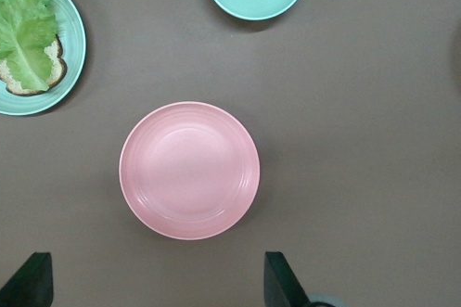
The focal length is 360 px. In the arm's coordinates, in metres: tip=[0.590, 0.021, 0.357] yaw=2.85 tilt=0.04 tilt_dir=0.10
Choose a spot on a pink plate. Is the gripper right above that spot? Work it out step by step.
Pink plate: at (190, 170)
Spot straight below the gripper: (185, 141)
Gap right in the image ~ 0.007 m
Gap up in the image ~ -0.042 m
Image right, in the arm's axes = (cos(yaw), sin(yaw)) = (cos(2.85), sin(2.85)) = (-0.958, 0.287)
Image up, in the arm's axes = (-sin(yaw), cos(yaw)) = (-0.287, -0.958)
Move = gap right * image right + gap up * image up = 0.007 * (-0.958, 0.287) + (-0.042) * (-0.287, -0.958) = (0.005, 0.042) m
Goal = tip + move = (0.590, 0.021) + (0.005, 0.042) = (0.595, 0.063) m
Length of the move = sqrt(0.005**2 + 0.042**2) = 0.042 m
Lined up (within 0.02 m)? 0.042 >= 0.02, so no
